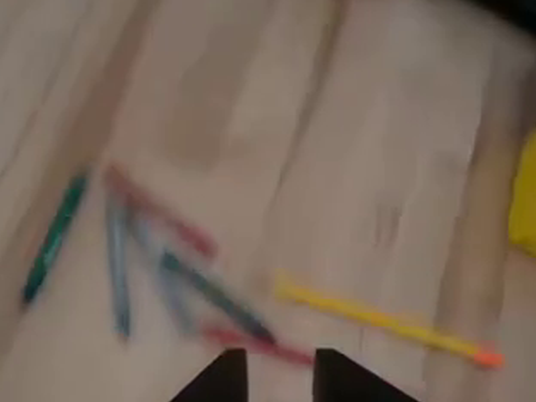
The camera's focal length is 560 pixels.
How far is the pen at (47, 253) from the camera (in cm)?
34.4
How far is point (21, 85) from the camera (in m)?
0.349
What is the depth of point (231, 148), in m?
0.377
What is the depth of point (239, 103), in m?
0.389
